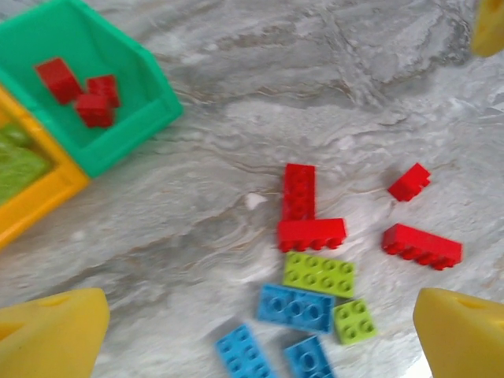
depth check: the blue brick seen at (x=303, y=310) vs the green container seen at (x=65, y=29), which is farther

Farther: the green container

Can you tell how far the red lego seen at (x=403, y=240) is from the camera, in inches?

It's roughly 11.3 inches from the lens.

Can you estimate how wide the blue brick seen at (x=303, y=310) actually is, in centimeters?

Best guess: 3.2 centimeters.

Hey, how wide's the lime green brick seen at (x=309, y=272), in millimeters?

The lime green brick seen at (x=309, y=272): about 31 millimeters.

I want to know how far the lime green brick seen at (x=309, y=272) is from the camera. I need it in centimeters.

Estimated at 28.3 centimeters.

